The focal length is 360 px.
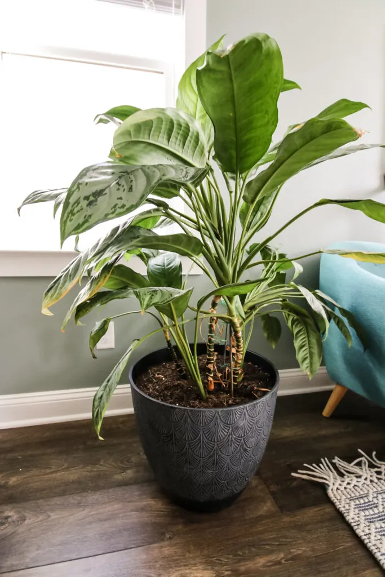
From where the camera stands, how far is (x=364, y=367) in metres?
1.15

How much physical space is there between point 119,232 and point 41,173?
874 mm

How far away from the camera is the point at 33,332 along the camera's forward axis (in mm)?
1282

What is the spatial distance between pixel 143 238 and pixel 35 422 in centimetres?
98

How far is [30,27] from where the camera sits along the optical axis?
1.24 metres

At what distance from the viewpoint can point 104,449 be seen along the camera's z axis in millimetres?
1167

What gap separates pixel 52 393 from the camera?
4.32ft

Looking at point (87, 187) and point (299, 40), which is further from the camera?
point (299, 40)

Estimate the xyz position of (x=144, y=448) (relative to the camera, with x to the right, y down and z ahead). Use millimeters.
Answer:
(-121, 401, 893)

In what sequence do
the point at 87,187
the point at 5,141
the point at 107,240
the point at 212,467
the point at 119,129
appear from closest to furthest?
the point at 87,187 < the point at 119,129 < the point at 107,240 < the point at 212,467 < the point at 5,141

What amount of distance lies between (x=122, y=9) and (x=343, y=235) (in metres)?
1.20

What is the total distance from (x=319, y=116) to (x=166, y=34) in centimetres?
96

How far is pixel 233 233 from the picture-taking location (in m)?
0.78

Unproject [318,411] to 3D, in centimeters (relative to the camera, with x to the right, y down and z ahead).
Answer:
(50, 48, 141)

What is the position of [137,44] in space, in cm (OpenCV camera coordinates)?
(-21, -91, 133)

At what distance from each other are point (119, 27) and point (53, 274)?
0.92 m

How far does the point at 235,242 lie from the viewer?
4.44 ft

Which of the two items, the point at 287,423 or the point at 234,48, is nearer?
the point at 234,48

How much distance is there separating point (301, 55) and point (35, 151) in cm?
107

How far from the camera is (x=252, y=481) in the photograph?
3.35 ft

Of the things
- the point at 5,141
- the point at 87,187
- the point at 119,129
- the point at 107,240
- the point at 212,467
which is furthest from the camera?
the point at 5,141

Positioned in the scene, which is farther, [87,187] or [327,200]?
[327,200]

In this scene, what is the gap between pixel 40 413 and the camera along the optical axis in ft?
4.31
